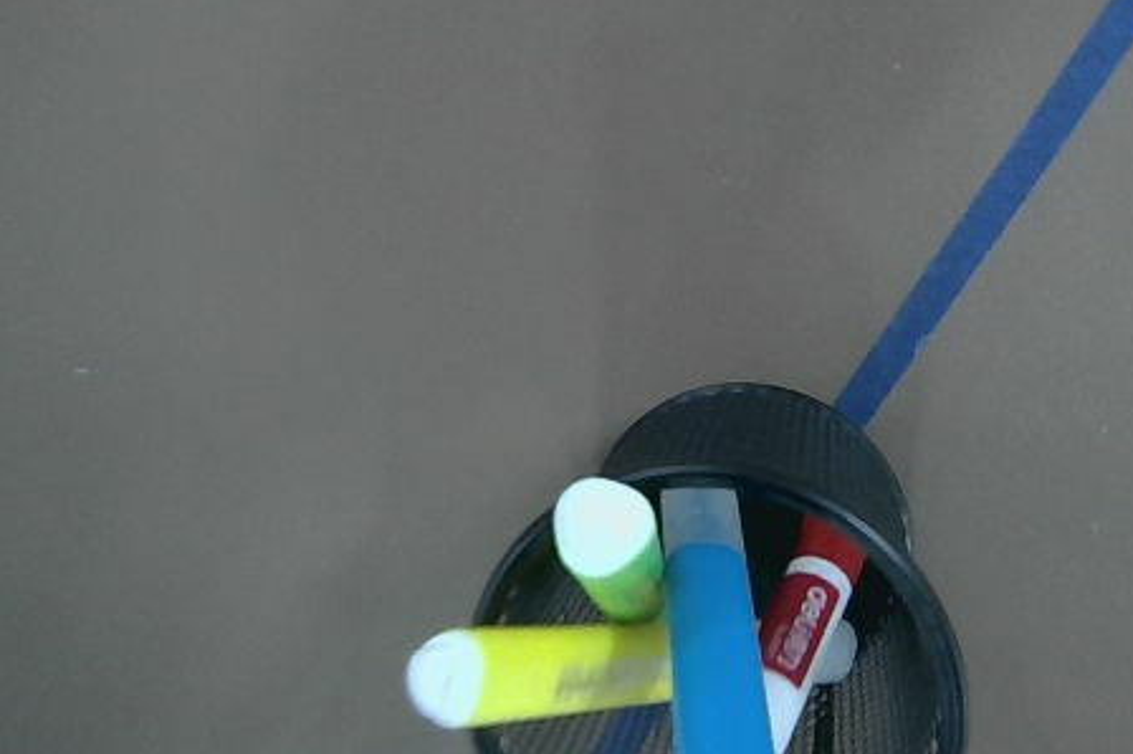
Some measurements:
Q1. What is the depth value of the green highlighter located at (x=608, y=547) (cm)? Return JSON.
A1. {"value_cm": 19}

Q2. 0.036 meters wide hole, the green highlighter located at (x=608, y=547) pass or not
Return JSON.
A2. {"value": true}

